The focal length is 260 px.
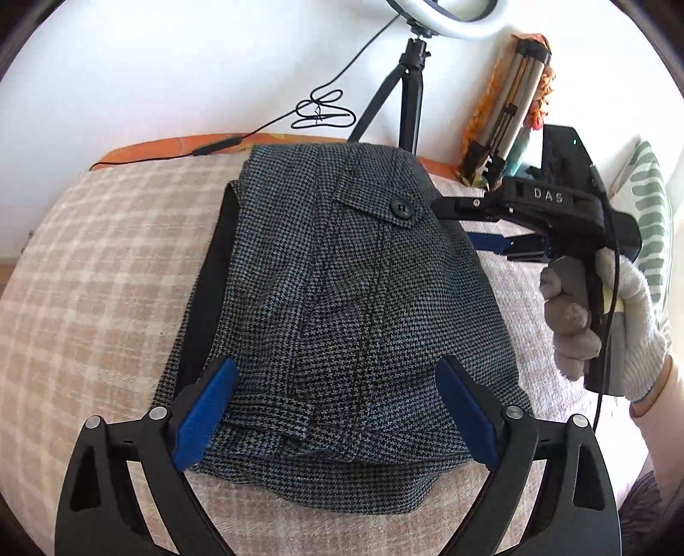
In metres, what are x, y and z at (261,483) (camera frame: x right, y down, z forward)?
(-0.035, 0.092, 0.092)

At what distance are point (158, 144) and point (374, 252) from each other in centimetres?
39.3

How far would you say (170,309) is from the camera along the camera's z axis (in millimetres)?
155

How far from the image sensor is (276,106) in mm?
318

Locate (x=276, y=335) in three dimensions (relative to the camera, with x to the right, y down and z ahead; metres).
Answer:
(-0.029, 0.025, 0.120)

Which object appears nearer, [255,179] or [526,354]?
[255,179]

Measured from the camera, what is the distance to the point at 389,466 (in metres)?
0.101

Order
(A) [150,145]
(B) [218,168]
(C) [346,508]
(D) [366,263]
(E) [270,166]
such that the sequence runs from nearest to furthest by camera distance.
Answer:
(C) [346,508]
(D) [366,263]
(E) [270,166]
(B) [218,168]
(A) [150,145]

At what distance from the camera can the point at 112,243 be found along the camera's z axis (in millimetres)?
176

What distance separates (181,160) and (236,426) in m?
0.319

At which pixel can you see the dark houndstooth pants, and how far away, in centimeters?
(342, 308), 12.9 centimeters

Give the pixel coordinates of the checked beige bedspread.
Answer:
(98, 274)

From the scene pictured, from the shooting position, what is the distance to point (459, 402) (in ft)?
0.283

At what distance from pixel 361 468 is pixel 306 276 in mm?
102

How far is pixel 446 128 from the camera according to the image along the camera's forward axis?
358 millimetres

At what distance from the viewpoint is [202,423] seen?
7.3 cm

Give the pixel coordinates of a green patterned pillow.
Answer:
(650,214)

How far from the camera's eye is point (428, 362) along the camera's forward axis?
0.120 meters

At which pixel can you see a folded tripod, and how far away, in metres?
(513, 103), 0.262 metres

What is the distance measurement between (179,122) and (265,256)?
0.353 metres

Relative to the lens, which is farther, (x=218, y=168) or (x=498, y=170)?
(x=498, y=170)
